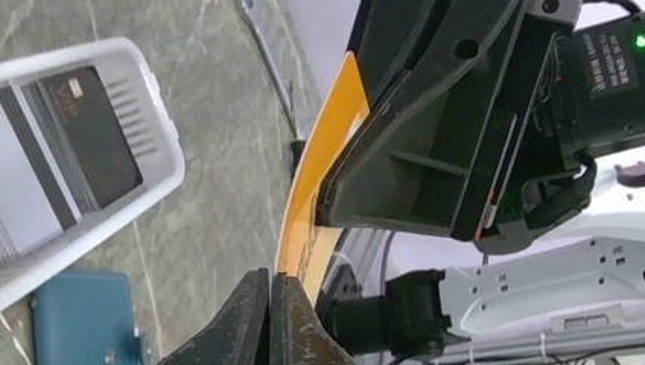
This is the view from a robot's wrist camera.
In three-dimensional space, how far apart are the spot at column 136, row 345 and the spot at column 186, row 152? 7.4 in
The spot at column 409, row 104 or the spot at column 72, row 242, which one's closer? The spot at column 409, row 104
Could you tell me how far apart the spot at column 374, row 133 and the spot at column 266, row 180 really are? 19.6 in
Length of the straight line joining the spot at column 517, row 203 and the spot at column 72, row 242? 9.4 in
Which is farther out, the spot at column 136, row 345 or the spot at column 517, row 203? The spot at column 136, row 345
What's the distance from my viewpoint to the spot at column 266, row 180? 26.8 in
